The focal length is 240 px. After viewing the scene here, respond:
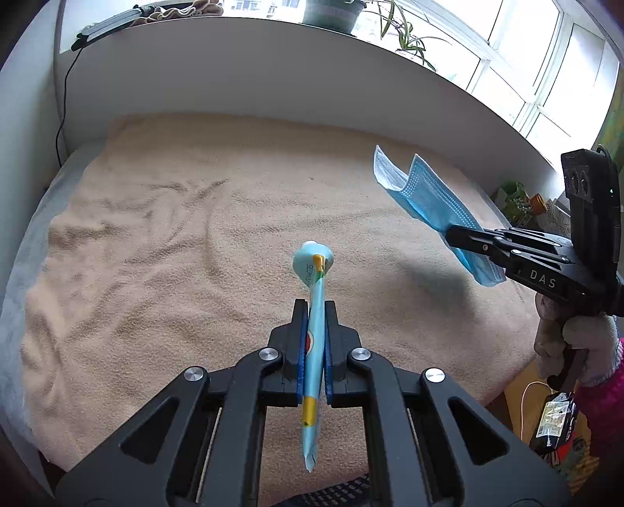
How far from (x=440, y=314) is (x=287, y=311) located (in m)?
0.13

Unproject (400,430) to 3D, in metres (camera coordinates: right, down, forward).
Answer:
(0.022, 0.046, 0.045)

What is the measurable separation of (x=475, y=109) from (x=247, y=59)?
0.46 m

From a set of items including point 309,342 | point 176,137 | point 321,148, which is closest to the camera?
point 309,342

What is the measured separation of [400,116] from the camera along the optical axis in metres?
0.37

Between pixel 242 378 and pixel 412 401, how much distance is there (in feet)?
0.18

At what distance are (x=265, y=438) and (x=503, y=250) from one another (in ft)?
0.64

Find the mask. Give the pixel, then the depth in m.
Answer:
(425, 195), 0.153 m

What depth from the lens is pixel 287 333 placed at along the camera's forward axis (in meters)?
0.09

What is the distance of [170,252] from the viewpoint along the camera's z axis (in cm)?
16.2

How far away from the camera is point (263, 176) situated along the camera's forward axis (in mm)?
242

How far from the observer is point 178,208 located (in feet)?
0.62

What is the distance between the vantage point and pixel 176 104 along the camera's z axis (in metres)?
0.27

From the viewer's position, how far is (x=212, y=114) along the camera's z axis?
0.996 feet

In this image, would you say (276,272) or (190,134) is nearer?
(276,272)

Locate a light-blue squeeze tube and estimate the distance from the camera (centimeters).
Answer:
(312, 269), 12.0 centimeters

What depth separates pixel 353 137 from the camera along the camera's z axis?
0.37m

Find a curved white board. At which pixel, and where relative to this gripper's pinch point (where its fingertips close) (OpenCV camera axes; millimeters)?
(273,78), offset (-56, -281, 155)

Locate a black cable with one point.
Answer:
(63, 117)

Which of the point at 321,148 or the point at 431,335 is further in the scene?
the point at 321,148

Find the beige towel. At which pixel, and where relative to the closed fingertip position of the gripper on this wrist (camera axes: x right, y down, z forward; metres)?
(176, 254), offset (-0.103, -0.030, 0.032)

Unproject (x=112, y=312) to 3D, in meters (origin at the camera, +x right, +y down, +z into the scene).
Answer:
(-0.138, 0.045, 0.120)
